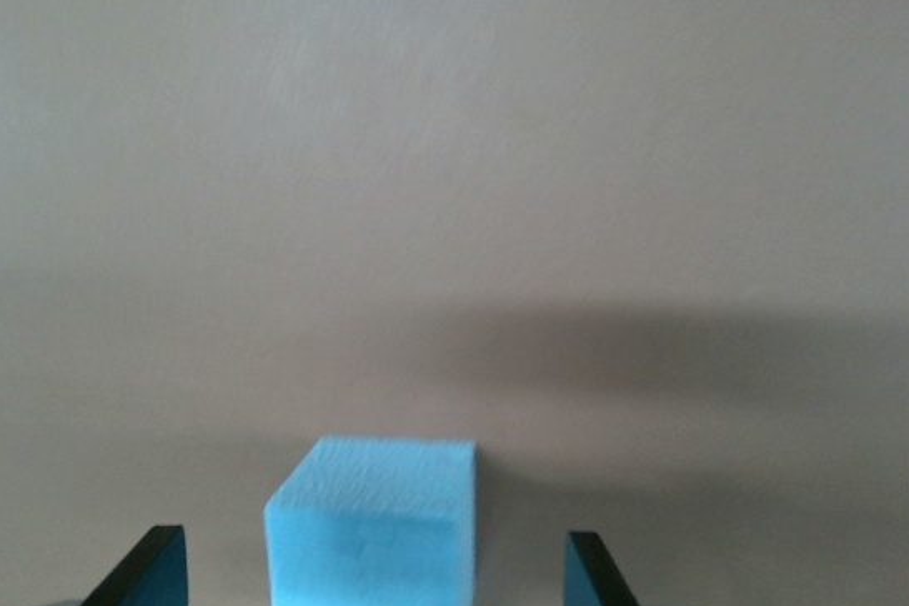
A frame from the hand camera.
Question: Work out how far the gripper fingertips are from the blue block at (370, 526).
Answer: 0.9 in

